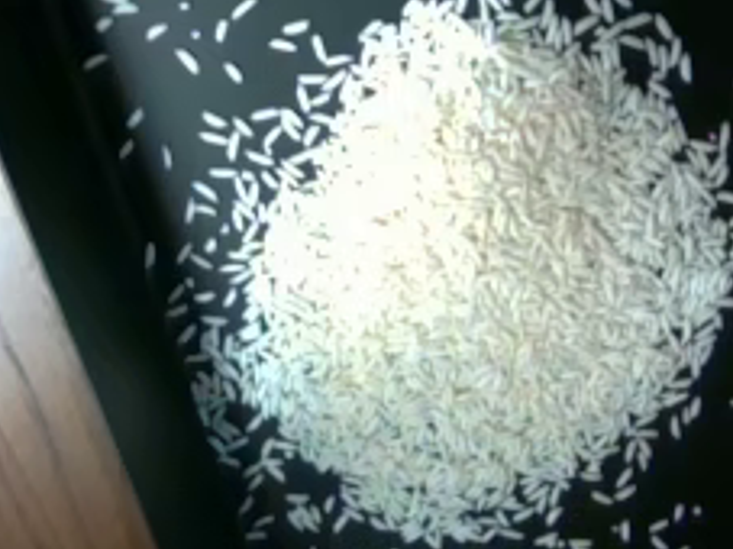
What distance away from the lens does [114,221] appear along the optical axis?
0.846 feet

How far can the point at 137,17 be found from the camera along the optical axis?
0.242 meters

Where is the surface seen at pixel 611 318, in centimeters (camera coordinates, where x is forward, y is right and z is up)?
(27.1, 6.2, -1.1)

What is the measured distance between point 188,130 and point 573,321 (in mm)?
108

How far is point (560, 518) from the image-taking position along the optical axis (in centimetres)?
29.2

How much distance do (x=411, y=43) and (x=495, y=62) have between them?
0.020 metres

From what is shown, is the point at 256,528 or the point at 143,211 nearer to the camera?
the point at 143,211

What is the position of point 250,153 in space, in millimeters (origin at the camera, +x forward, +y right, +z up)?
(254, -28, 29)

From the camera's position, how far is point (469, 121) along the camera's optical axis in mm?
251

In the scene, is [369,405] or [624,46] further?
[369,405]

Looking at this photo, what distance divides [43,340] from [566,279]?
0.449ft

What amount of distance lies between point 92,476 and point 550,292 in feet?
0.444

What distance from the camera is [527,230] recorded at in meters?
0.262

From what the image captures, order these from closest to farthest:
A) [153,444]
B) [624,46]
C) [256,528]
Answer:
[624,46] → [153,444] → [256,528]

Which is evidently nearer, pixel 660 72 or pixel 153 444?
pixel 660 72

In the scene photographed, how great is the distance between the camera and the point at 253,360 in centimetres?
27.4

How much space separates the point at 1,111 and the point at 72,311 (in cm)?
4.9

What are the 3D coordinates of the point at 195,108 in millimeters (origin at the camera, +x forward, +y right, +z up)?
(250, -41, 39)

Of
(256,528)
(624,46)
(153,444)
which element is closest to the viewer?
(624,46)

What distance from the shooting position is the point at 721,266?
26.6 cm

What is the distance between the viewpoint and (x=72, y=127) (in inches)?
9.78

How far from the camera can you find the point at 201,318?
0.884 feet
